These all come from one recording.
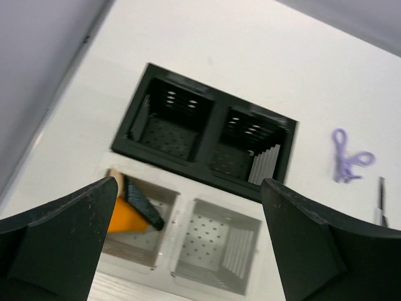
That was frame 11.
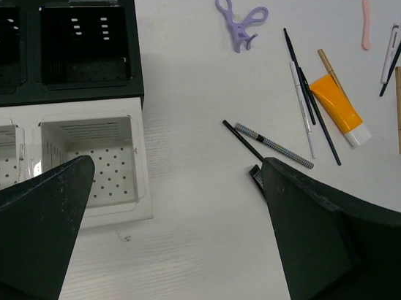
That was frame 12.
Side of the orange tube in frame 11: left.
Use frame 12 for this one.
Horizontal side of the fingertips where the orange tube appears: right
